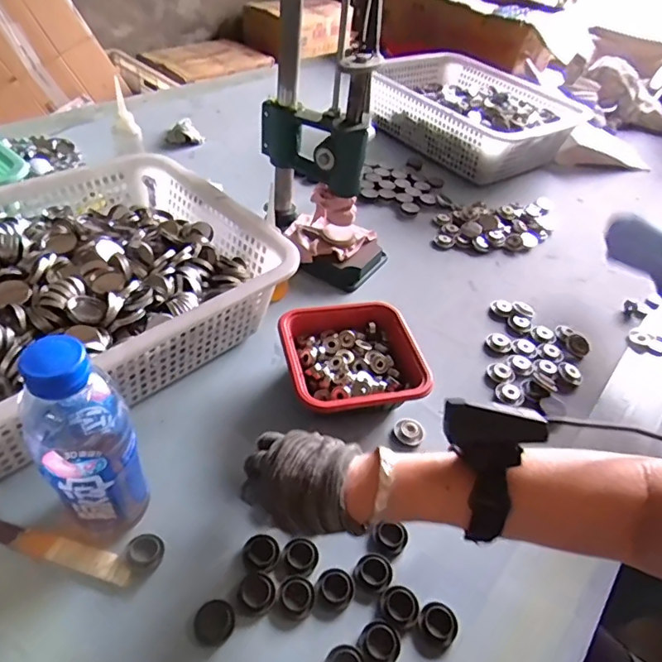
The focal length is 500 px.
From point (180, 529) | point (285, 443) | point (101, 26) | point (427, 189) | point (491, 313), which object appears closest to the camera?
point (285, 443)

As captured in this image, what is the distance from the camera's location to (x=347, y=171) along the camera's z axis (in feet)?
2.25

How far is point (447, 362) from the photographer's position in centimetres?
65.6

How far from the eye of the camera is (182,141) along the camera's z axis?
1.02m

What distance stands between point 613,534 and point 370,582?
0.20m

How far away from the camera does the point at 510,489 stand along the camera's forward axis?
362mm

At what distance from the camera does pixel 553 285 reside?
0.81m

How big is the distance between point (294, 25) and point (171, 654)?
0.67 m

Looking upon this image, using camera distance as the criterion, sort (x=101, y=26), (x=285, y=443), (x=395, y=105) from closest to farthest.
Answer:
(x=285, y=443) → (x=395, y=105) → (x=101, y=26)

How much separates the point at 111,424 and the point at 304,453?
14.9cm

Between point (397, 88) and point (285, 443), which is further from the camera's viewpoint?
point (397, 88)

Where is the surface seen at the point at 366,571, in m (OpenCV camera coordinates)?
(0.032, 0.215, 0.447)

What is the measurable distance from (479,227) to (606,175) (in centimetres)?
47.6

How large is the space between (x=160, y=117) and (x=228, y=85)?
23.5cm

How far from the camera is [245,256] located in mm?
637

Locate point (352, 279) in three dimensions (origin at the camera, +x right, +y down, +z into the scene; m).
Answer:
(0.032, -0.076, 0.732)

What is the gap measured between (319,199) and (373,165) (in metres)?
0.35

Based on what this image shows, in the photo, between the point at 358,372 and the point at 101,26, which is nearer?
the point at 358,372

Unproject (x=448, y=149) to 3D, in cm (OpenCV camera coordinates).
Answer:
(24.3, -37.5, 103.2)

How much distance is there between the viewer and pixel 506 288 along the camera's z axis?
789mm

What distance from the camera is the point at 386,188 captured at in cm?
96.0

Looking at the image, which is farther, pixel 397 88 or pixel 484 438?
pixel 397 88

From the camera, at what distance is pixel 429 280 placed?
2.591 ft
